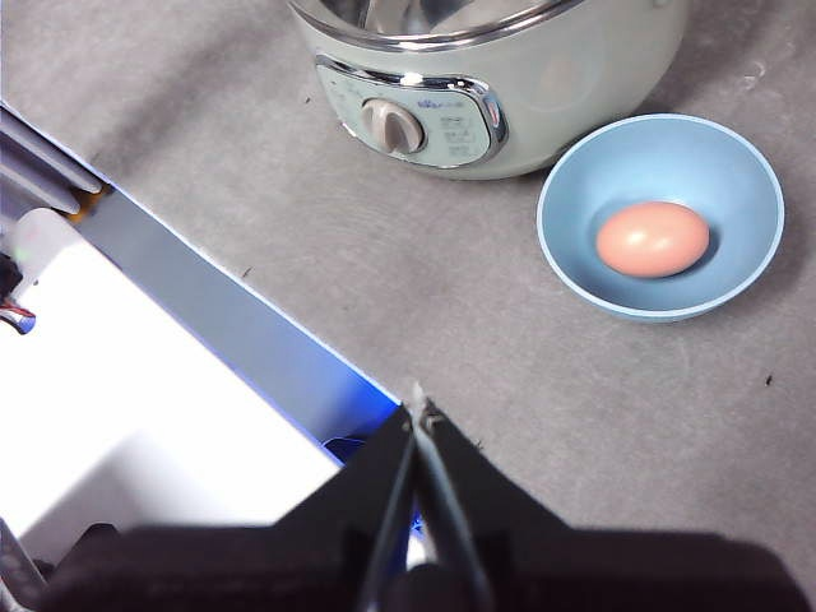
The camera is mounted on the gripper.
The egg has a width of 4.2 cm.
